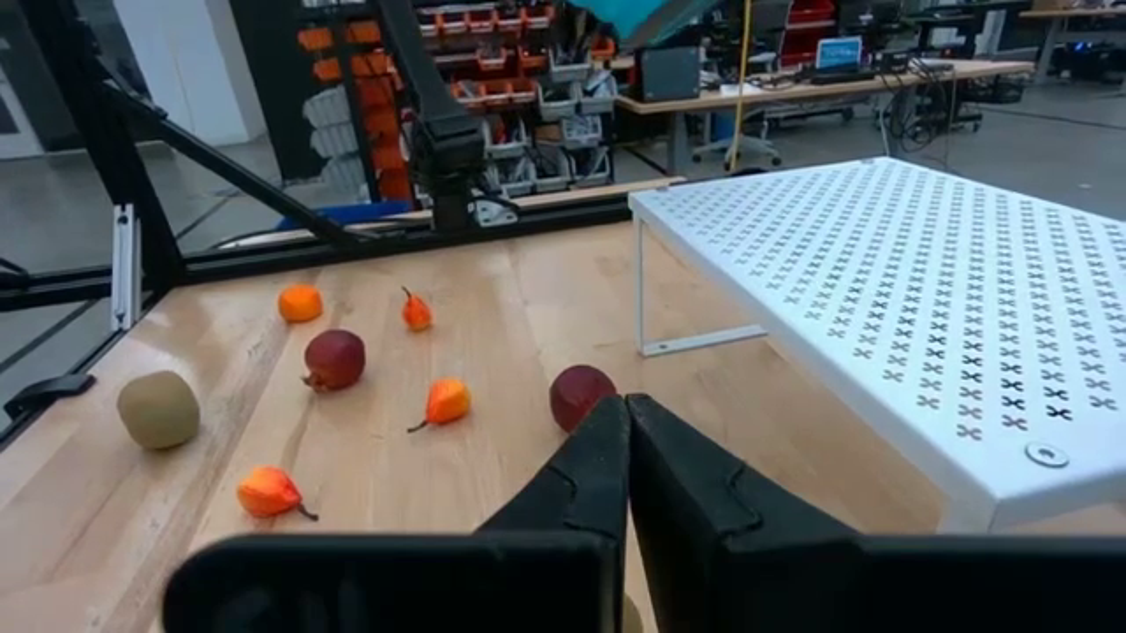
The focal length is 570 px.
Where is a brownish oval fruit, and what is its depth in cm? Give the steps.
Location: (335, 354)
Opposite edges: (305, 360), (365, 360)
Size in the image = 365 − 305 = 60 px
Actual size ≈ 4.6 cm
Depth = focal length × actual size / size in the image = 570 × 4.6 / 60 = 43.7 cm
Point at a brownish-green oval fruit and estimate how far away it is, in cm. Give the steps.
Location: (159, 407)
Opposite edges: (147, 374), (171, 446)
Size in the image = √((171 − 147)² + (446 − 374)²) = 76 px
Actual size ≈ 5.7 cm
Depth = focal length × actual size / size in the image = 570 × 5.7 / 76 = 42.8 cm
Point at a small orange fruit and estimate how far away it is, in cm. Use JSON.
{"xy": [299, 299], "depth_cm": 58.7}
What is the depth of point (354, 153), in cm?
271.7
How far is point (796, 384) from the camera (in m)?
0.429
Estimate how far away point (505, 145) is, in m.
2.339
